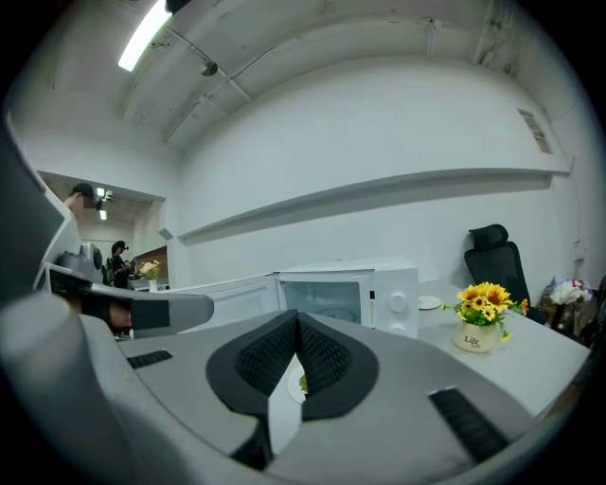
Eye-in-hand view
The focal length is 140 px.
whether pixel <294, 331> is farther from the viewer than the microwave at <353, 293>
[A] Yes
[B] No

B

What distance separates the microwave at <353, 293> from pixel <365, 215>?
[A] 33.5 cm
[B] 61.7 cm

B

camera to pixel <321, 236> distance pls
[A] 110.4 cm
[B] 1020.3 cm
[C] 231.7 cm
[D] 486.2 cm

A

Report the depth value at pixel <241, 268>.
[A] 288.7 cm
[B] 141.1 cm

B

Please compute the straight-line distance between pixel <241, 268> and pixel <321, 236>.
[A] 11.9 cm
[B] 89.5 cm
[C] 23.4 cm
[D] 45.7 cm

B

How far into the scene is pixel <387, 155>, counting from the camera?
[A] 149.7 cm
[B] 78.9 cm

B

